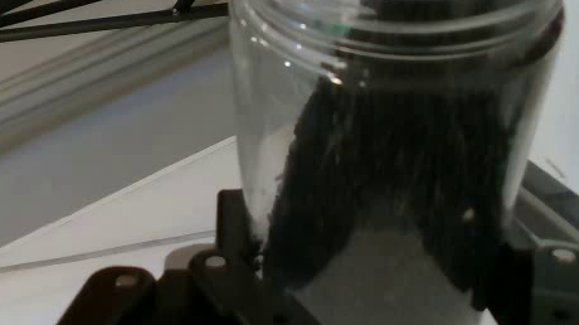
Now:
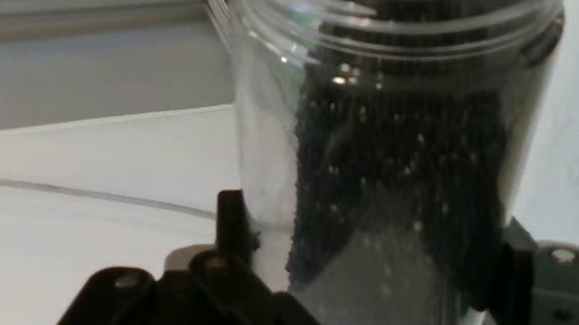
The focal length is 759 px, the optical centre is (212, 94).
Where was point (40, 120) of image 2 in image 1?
[123, 181]
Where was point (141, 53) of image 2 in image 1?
[196, 87]
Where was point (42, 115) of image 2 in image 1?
[123, 176]
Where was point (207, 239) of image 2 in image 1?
hidden
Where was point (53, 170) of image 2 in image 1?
[148, 225]
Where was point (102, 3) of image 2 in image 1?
[146, 53]
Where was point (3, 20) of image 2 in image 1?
[62, 100]
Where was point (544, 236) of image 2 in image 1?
out of view
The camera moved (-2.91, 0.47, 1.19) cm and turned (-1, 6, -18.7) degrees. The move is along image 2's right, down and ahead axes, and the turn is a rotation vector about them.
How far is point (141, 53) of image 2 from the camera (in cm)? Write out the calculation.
Same point in image 1: (196, 87)
Lens distortion: small
Without the rotation = (196, 87) rotated by (1, -6, 18.7) degrees = (123, 56)
Disparity in x = 123 - 141 = -18 px
Pixels from centre = 123 - 212 = -89 px
Depth = (focal length * move right - pixels from centre * move ahead) / disparity = (759 * (-2.91) - (-89) * 1.19) / (-18) = (-2208.69 - (-105.91)) / (-18) = -2102.78 / (-18) = 116.8 cm
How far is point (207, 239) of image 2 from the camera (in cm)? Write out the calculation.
Same point in image 1: hidden, so can't triangulate
Depth ≈ 81.8 cm
